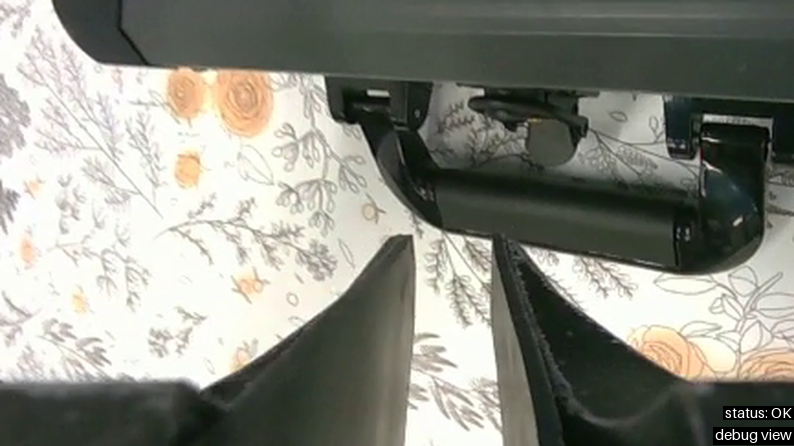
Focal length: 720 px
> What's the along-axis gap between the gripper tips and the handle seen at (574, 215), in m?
0.057
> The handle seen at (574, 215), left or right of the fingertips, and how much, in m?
right by 0.040
